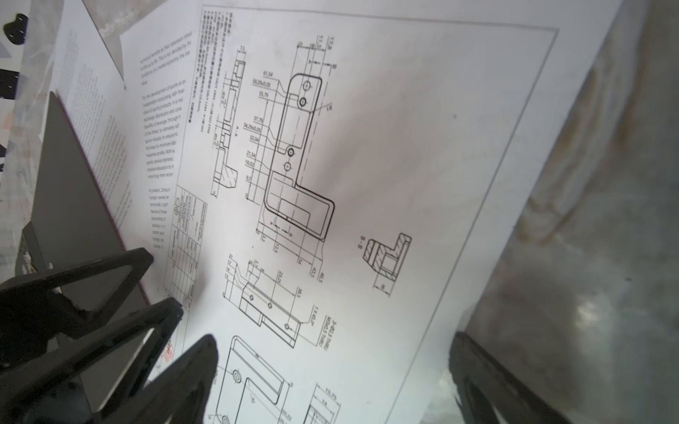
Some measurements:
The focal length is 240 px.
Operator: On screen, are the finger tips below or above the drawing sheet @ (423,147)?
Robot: below
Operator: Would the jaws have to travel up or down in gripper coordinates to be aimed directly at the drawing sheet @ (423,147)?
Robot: up
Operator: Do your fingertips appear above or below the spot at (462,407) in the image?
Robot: above
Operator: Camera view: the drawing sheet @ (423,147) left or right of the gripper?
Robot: right
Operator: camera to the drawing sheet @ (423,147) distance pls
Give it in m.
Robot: 0.097
